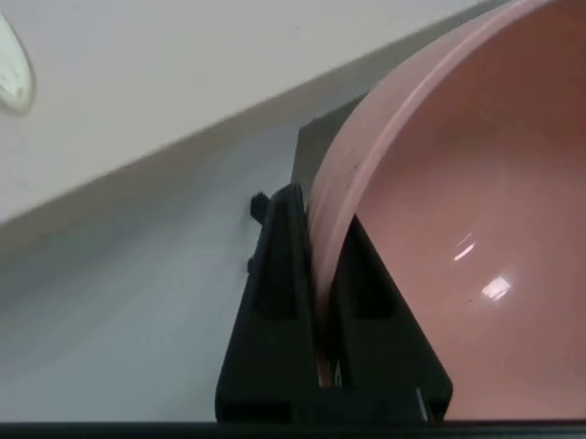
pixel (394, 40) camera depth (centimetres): 30.3
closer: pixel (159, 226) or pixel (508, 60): pixel (508, 60)
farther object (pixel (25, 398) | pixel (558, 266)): pixel (25, 398)
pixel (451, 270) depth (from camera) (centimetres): 16.0
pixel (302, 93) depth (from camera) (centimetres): 24.3
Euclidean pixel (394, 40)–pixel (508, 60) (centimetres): 20.2
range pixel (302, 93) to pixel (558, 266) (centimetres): 16.2
